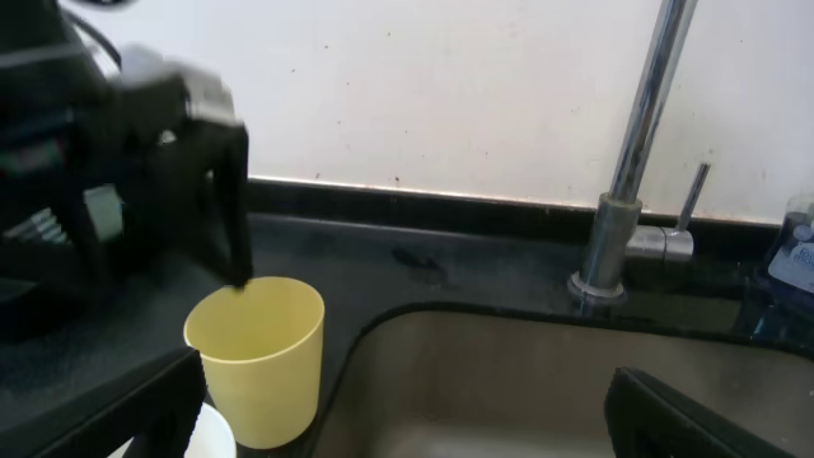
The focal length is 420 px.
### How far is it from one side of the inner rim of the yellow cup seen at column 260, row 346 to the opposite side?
65 mm.

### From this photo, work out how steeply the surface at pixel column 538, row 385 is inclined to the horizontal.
83 deg.

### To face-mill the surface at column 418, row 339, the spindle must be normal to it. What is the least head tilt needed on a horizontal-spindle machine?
10 deg.

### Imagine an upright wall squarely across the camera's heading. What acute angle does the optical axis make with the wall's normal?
28 deg.

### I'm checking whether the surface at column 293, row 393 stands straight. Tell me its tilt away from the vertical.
4 deg.

